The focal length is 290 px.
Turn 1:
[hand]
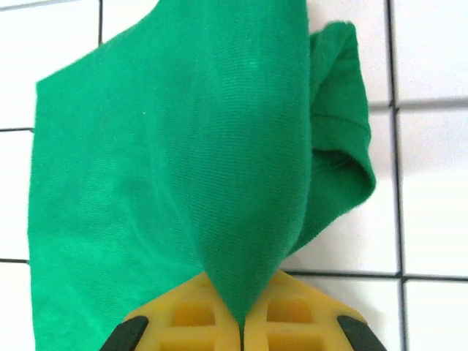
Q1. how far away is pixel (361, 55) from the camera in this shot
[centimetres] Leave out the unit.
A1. 17.7

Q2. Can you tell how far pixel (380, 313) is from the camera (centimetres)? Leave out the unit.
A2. 16.6

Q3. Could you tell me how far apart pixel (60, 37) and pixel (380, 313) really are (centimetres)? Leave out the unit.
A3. 29.3

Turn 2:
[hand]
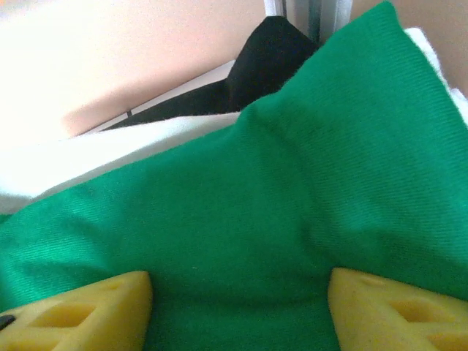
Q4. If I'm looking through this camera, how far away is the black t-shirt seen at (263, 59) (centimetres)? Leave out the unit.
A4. 13.2

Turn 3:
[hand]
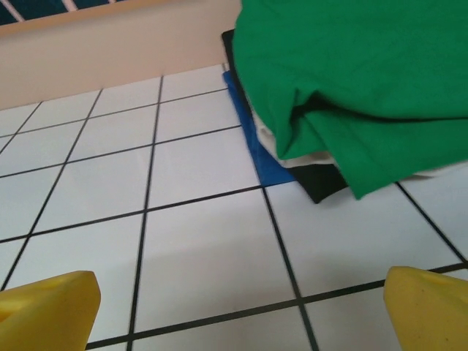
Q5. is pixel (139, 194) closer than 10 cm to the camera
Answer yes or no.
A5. No.

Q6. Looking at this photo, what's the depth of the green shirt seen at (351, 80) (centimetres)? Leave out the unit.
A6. 17.5

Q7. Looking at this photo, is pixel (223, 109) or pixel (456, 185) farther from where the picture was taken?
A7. pixel (223, 109)

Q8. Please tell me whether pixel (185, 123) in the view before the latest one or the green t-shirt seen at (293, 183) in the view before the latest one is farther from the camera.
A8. pixel (185, 123) in the view before the latest one

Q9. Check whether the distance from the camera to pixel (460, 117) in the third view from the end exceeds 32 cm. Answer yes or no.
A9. No.

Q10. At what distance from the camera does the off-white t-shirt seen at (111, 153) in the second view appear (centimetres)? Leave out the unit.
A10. 10.9

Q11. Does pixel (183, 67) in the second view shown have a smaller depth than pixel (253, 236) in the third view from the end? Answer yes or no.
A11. No.

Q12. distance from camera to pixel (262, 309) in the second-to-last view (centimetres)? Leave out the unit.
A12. 8.8

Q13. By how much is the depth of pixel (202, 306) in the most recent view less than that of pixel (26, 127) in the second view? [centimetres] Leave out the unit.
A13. 3.6

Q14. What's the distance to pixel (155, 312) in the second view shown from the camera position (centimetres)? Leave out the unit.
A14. 9.3

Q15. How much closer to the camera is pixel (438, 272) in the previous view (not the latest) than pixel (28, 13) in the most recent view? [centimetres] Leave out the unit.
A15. 31.8

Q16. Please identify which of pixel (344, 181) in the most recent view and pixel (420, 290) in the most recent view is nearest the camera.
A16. pixel (420, 290) in the most recent view

